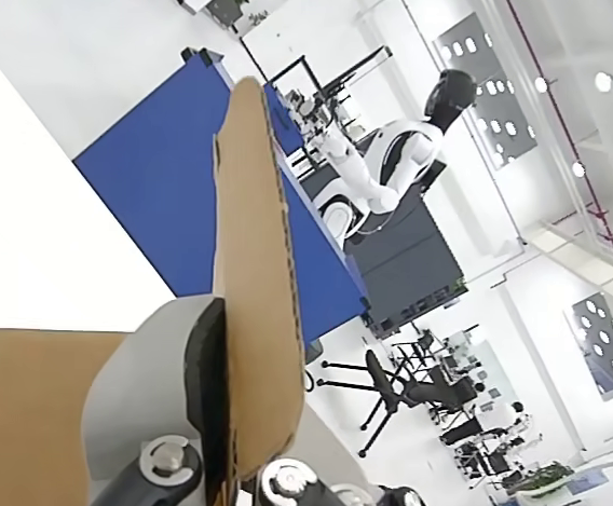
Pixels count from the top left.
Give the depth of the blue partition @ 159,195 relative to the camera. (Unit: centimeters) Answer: I'd estimate 105.5 cm.
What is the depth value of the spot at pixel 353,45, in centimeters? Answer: About 792.4 cm from the camera.
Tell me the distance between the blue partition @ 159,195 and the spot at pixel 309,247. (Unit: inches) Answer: That's roughly 12.8 in.
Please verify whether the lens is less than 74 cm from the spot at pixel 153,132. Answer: nope
